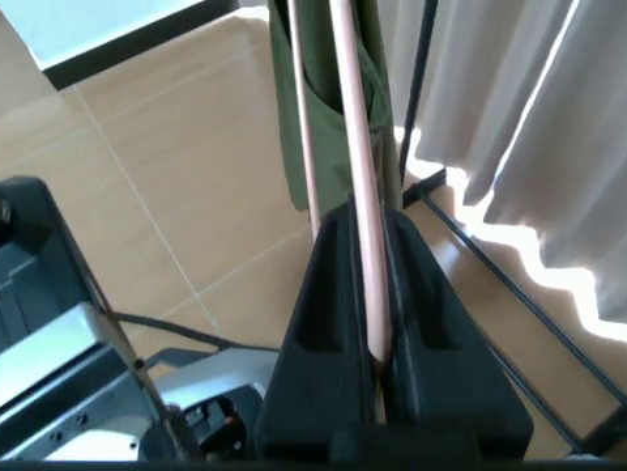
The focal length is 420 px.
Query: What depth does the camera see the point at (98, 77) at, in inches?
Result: 65.8 in.
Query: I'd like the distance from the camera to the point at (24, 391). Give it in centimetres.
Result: 39.8 cm.
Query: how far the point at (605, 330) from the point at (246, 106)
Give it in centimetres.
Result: 126.5 cm.
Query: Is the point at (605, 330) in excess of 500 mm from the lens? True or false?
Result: True.
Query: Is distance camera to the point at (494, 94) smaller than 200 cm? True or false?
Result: True.
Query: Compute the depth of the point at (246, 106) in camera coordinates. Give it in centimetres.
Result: 150.5 cm.
